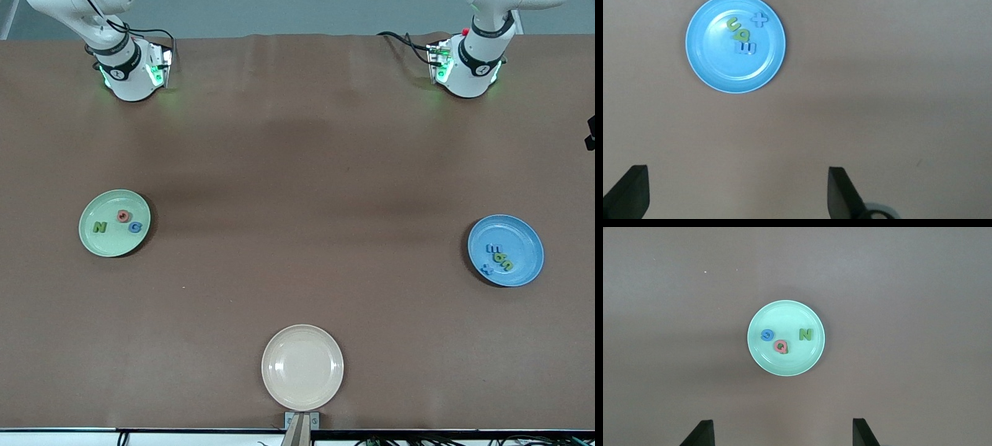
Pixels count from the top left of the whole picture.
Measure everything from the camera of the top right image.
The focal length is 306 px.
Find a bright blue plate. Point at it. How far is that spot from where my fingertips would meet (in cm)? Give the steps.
Where the fingertips would meet: at (738, 184), depth ≈ 16.4 cm
Bright blue plate: at (715, 54), depth ≈ 63.2 cm
Ahead = object depth − fingertip depth = 63.2 − 16.4 = 46.8 cm
Right of the fingertips ≈ -7.5 cm
Down from the fingertips ≈ -9.3 cm
Distance = √(ahead² + right² + down²) = √(46.8² + (-7.5)² + (-9.3)²) = 48.3 cm
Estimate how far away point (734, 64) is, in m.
0.633
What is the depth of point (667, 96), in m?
0.655
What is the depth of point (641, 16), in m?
0.631
